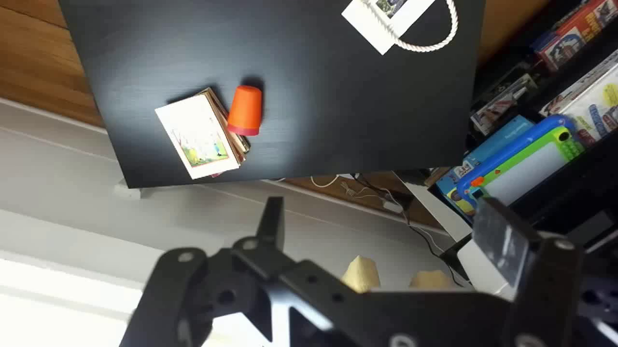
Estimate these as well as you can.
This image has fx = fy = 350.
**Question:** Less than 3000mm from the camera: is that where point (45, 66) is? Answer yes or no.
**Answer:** Yes

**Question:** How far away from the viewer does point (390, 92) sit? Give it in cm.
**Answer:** Around 84.5cm

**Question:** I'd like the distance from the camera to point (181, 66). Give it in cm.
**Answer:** Around 81.3cm

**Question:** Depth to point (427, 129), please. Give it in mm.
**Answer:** Around 893mm

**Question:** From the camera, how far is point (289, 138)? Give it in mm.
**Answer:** Around 902mm

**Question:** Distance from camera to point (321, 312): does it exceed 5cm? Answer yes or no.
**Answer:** Yes

